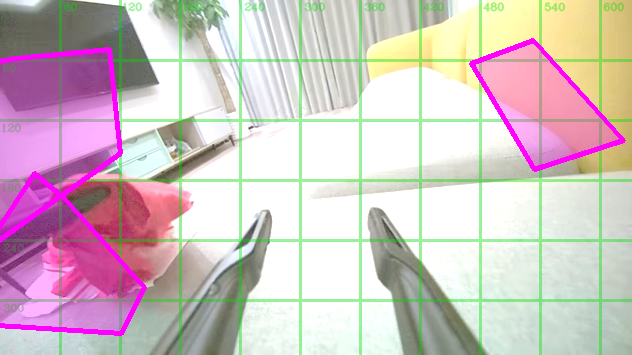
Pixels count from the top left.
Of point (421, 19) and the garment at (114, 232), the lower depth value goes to the garment at (114, 232).
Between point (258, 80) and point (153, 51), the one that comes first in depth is point (153, 51).
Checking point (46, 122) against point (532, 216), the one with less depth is point (532, 216).
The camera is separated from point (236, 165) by 2.20 metres.
